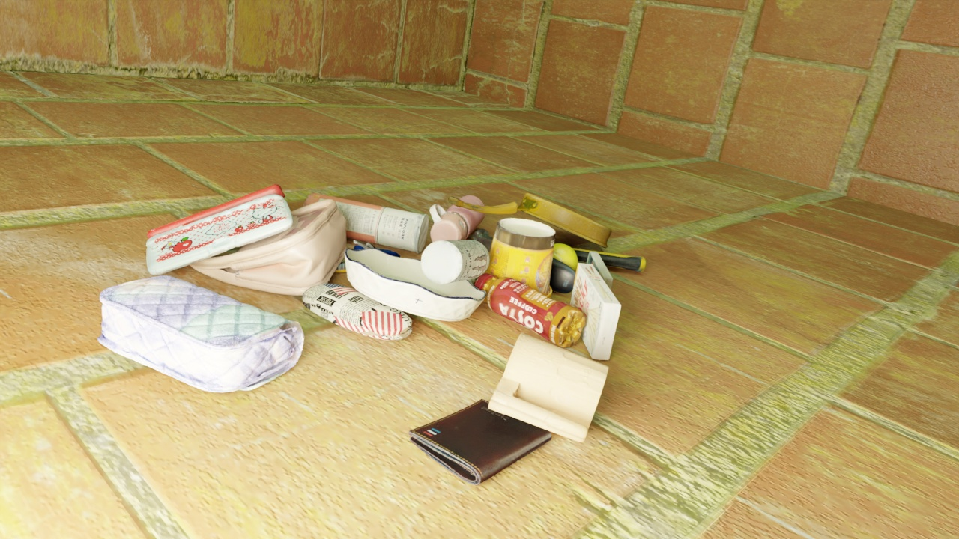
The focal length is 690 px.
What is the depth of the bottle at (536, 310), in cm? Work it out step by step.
Opposite edges: (474, 284), (582, 333)
Actual span across the line of sight ≈ 17.2 cm
Span in pixels = sqrt((582 - 474)^2 + (333 - 284)^2) = 119 px
Depth = focal length * actual span / span in pixels = 690 * 17.2 / 119 = 99.7 cm
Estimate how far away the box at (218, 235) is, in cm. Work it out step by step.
Opposite edges: (145, 257), (288, 205)
Actual span across the line of sight ≈ 21.6 cm
Span in pixels = sqrt((288 - 145)^2 + (257 - 205)^2) = 152 px
Depth = focal length * actual span / span in pixels = 690 * 21.6 / 152 = 98.1 cm
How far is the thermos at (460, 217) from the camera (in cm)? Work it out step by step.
Opposite edges: (430, 214), (484, 214)
Actual span across the line of sight ≈ 10.3 cm
Span in pixels = 484 - 430 = 54 px
Depth = focal length * actual span / span in pixels = 690 * 10.3 / 54 = 131.6 cm
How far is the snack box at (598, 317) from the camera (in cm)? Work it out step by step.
Opposite edges: (578, 263), (607, 360)
Actual span across the line of sight ≈ 14.5 cm
Span in pixels = sqrt((607 - 578)^2 + (360 - 263)^2) = 101 px
Depth = focal length * actual span / span in pixels = 690 * 14.5 / 101 = 99.1 cm
